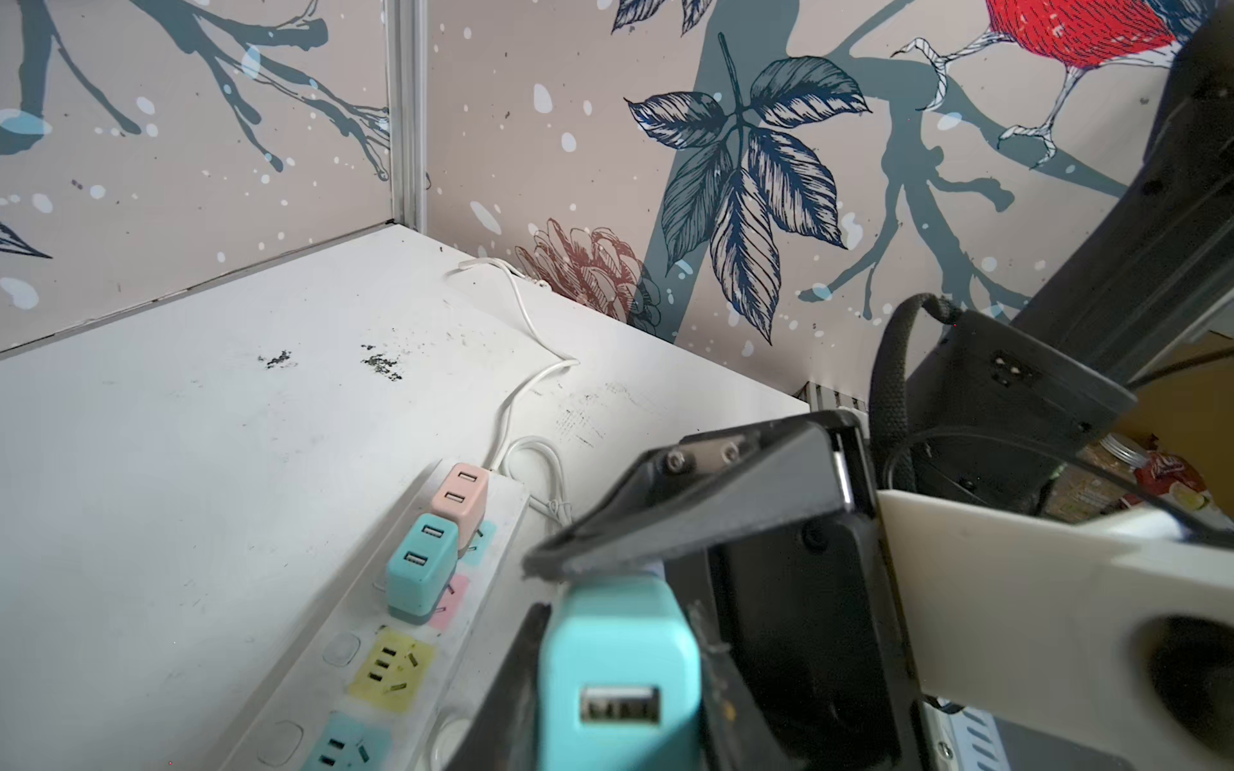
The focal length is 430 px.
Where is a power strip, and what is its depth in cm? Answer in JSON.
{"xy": [349, 710], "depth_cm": 22.5}
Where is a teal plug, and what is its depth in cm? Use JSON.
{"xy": [421, 563], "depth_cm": 24.5}
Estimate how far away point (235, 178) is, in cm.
51.0
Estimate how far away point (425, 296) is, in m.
0.58
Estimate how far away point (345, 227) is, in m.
0.67
